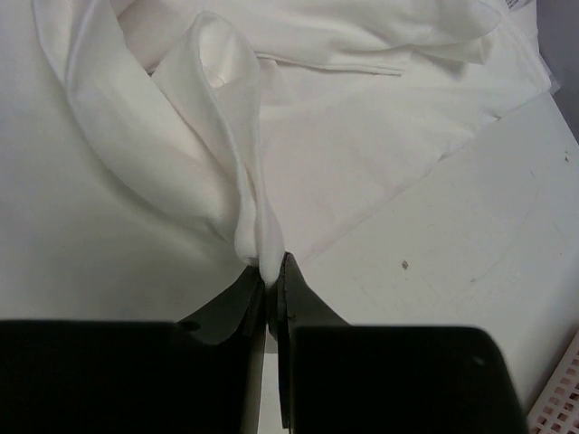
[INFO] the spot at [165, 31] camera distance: 0.19m
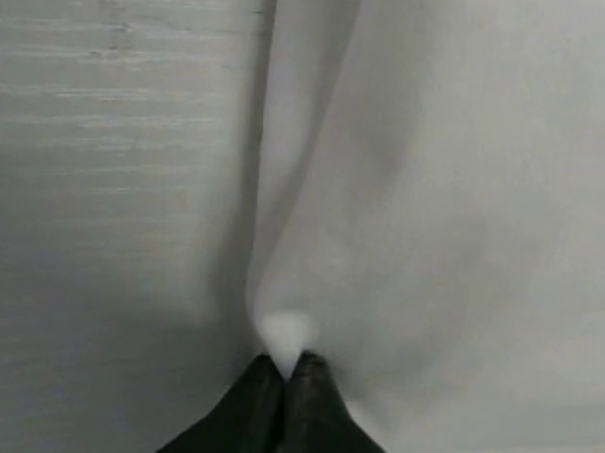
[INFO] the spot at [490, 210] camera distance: 0.15m
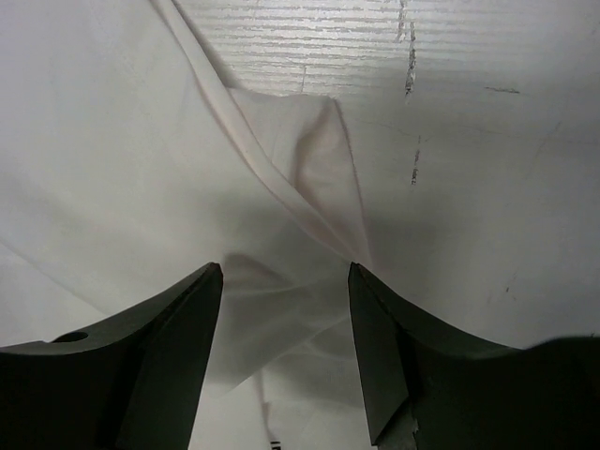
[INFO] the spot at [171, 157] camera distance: 0.15m
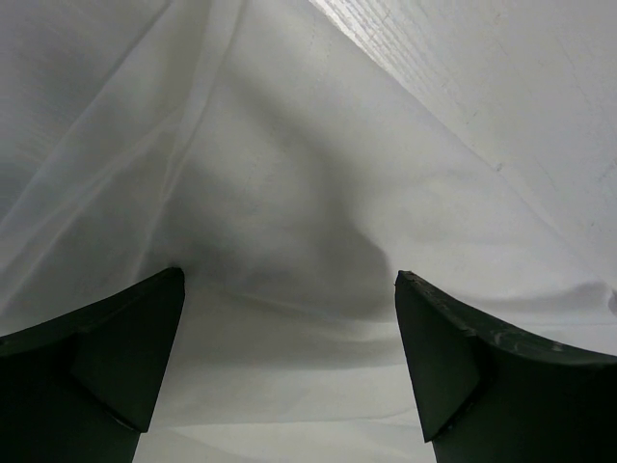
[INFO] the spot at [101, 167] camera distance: 0.13m
